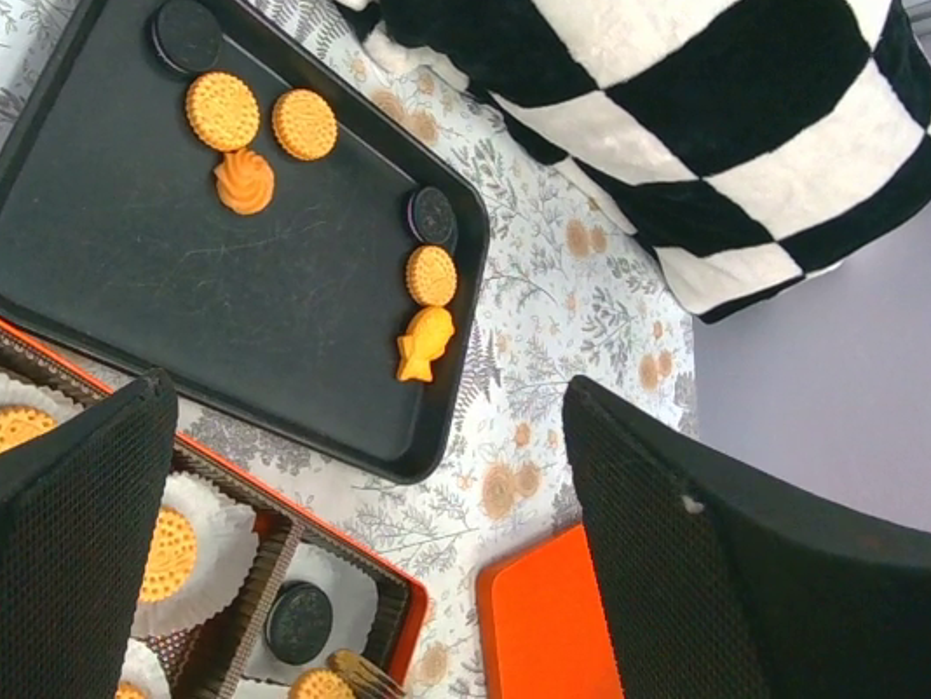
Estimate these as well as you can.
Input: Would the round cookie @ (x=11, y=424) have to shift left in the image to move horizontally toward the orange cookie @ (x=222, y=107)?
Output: no
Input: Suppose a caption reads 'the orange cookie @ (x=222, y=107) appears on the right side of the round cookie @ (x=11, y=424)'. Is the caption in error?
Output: no
